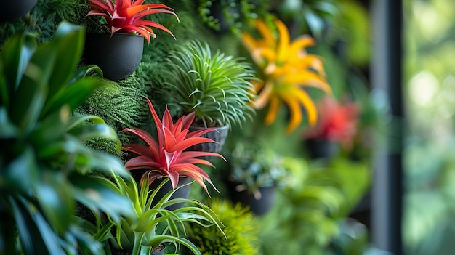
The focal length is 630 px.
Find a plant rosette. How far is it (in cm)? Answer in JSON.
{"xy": [170, 150], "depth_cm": 118.6}
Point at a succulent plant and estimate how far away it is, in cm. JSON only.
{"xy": [210, 84], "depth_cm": 126.5}
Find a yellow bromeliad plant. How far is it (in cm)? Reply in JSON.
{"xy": [286, 73], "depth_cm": 159.3}
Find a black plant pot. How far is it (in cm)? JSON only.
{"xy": [114, 53], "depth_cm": 117.3}
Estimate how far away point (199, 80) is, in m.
1.256
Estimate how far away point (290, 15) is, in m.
1.652
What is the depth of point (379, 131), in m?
2.155
